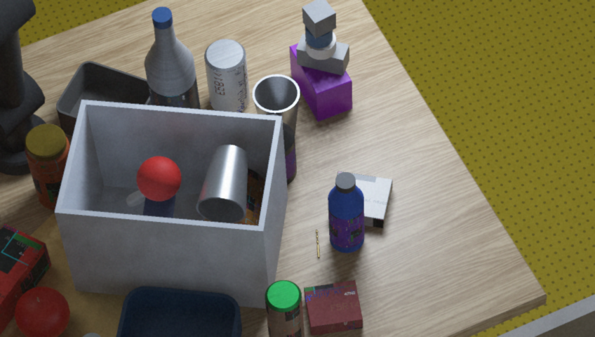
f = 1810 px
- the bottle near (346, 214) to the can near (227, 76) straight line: 1.1 ft.
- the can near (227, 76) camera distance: 9.3 ft.
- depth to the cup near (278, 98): 9.5 ft.
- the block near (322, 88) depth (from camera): 9.4 ft.
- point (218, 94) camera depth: 9.5 ft.
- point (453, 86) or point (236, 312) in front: Point (236, 312).
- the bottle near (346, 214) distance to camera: 8.8 ft.
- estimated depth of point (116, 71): 9.6 ft.
